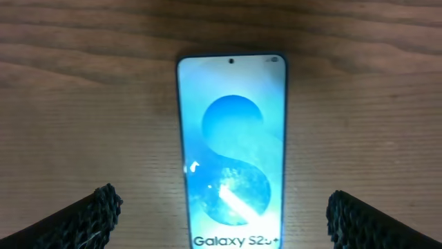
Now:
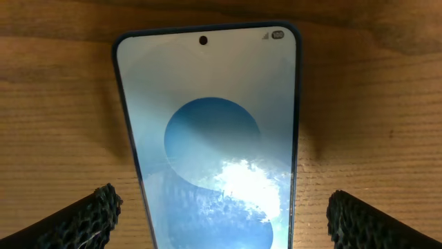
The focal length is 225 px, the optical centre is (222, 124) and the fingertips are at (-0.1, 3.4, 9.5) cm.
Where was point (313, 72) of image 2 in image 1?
[294, 82]
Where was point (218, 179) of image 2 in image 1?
[235, 150]
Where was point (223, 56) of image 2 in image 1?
[241, 70]
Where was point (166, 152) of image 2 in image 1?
[201, 131]
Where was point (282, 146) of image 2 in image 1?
[277, 128]
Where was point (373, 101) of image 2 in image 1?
[332, 101]
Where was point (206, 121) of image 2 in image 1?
[229, 110]
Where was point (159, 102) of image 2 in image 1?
[201, 97]
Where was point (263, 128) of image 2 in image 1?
[265, 116]
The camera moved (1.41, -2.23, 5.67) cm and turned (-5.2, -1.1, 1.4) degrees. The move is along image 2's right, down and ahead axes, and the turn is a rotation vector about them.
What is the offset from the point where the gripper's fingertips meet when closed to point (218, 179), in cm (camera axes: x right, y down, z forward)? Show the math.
Match in image 1: (235, 150)
Lens distortion: small
Without the rotation = (235, 150) rotated by (5.2, 1.1, -1.4) degrees = (240, 129)
Parallax in y = 129 - 179 = -50 px
Pixels from centre = 129 - 124 = 5 px
Depth = (focal length * move down - pixels from centre * move ahead) / parallax = (225 * (-2.23) - 5 * 5.67) / (-50) = (-501.75 - 28.35) / (-50) = -530.1 / (-50) = 10.6 cm
Right of the camera = (x - centre x) * depth / focal length = (218 - 222) * 10.6 / 225 = -0.2 cm
Down from the camera = (y - centre y) * depth / focal length = (179 - 124) * 10.6 / 225 = 2.6 cm
From the fingertips = (right, down, depth) - fingertips = (-0.2, 2.6, 10.6) - (-0.1, 3.4, 9.5) = (-0.1, -0.8, 1.1) cm
Would closing now pinch that exact spot? maybe
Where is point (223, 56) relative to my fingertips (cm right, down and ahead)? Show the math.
Match in image 1: (241, 70)
Lens distortion: small
Without the rotation = (241, 70) rotated by (5.2, 1.1, -1.4) degrees = (244, 47)
Parallax in x = 244 - 223 = 21 px
Pixels from centre = 244 - 222 = 22 px
Depth = (focal length * move right - pixels from centre * move ahead) / parallax = (225 * 1.41 - 22 * 5.67) / 21 = (317.25 - 124.74) / 21 = 192.51 / 21 = 9.2 cm
Right of the camera = (x - centre x) * depth / focal length = (223 - 222) * 9.2 / 225 = 0.0 cm
Down from the camera = (y - centre y) * depth / focal length = (56 - 124) * 9.2 / 225 = -2.8 cm
From the fingertips = (right, down, depth) - fingertips = (0.0, -2.8, 9.2) - (-0.1, 3.4, 9.5) = (0.1, -6.2, -0.3) cm
Would closing now pinch that exact spot? no
